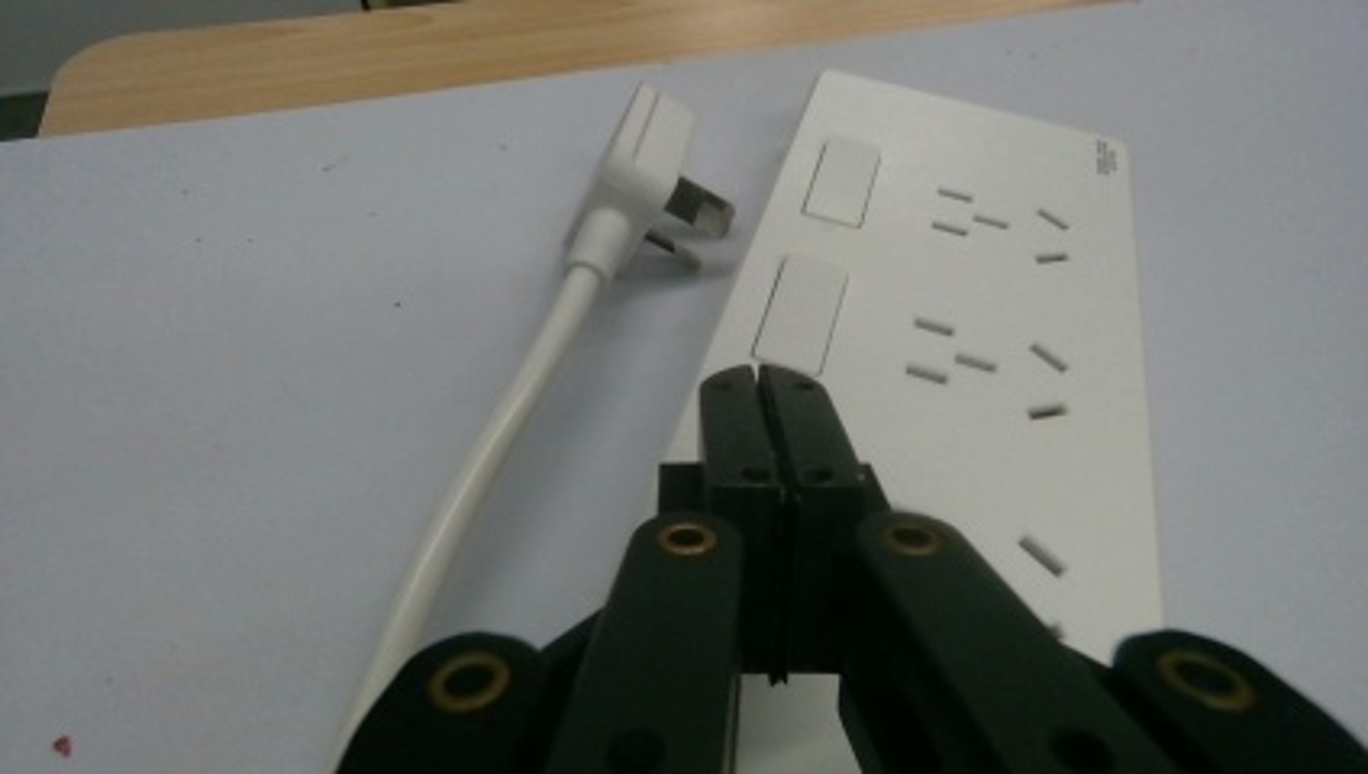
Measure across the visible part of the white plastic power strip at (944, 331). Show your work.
Physical size ≈ 8.5 cm
Endpoints: (751, 251), (1147, 416)
Size in pixels = √((1147 - 751)² + (416 - 251)²) = 429 px
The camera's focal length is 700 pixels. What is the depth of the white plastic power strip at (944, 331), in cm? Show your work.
Distance from the camera = focal length · physical size / size in pixels = 700 · 8.5 / 429 = 13.9 cm
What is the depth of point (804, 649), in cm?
7.9
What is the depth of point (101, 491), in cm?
13.9
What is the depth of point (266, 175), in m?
0.194
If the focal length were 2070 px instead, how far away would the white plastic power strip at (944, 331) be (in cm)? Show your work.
Distance from the camera = focal length · physical size / size in pixels = 2070 · 8.5 / 429 = 41.0 cm
